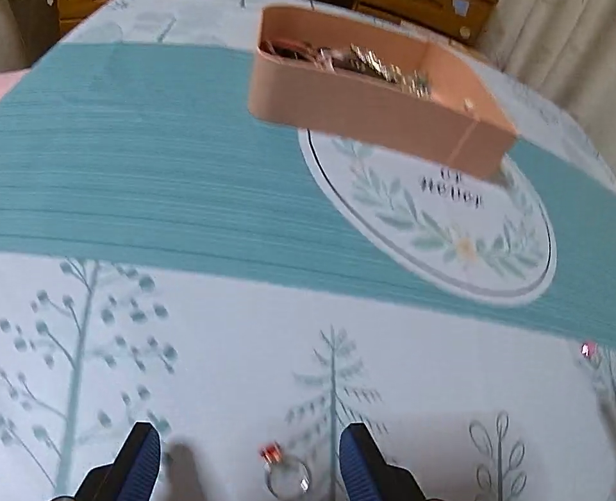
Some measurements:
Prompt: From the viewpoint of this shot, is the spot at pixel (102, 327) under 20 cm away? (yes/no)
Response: yes

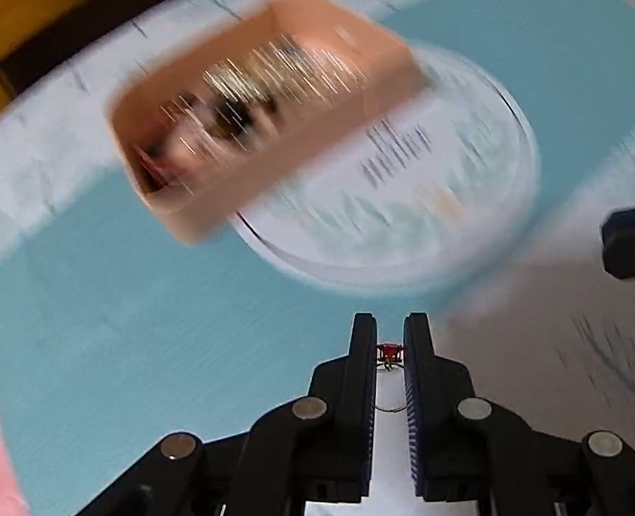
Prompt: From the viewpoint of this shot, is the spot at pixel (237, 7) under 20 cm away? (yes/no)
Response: no

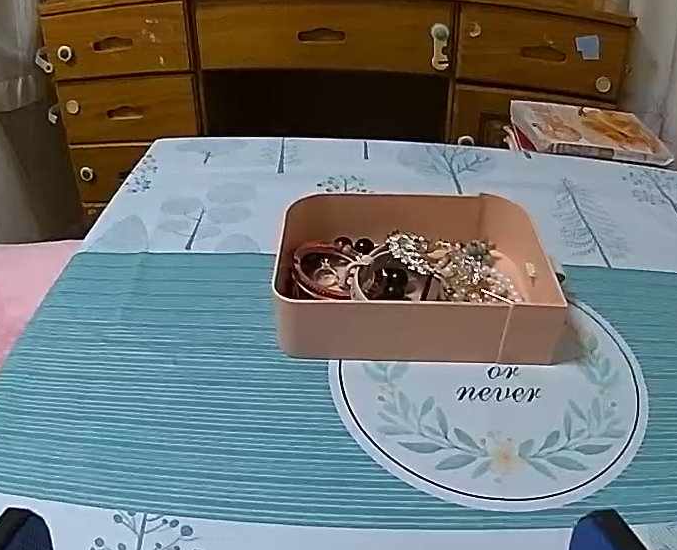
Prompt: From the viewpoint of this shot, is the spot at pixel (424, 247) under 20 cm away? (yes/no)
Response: no

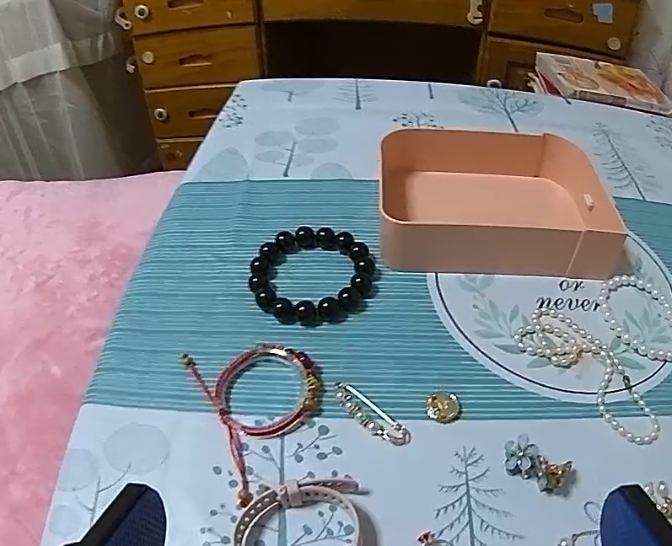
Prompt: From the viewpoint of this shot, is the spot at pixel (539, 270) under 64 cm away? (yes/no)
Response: yes

